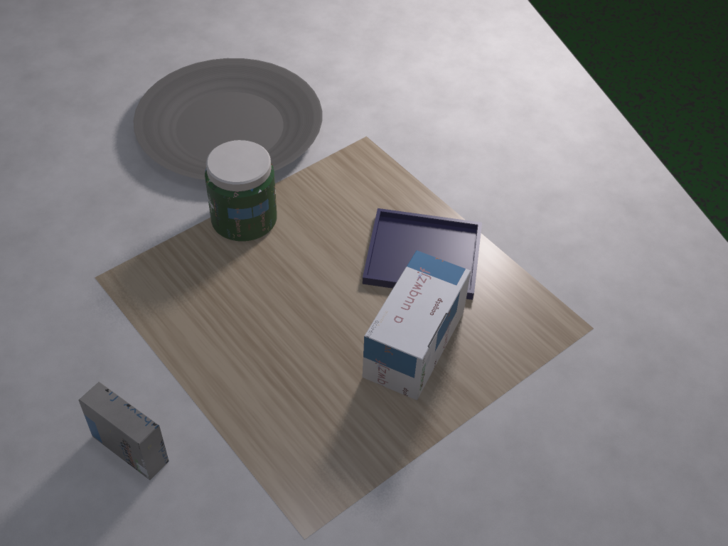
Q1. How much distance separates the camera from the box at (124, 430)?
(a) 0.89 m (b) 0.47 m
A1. (a)

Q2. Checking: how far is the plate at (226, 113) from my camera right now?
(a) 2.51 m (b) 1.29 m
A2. (b)

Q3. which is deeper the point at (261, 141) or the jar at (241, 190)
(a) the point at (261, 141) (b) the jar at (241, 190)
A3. (a)

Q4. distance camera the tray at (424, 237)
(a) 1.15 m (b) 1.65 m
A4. (a)

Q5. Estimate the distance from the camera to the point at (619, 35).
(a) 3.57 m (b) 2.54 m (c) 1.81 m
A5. (b)

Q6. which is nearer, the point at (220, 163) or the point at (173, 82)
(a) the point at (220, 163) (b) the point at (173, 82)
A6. (a)

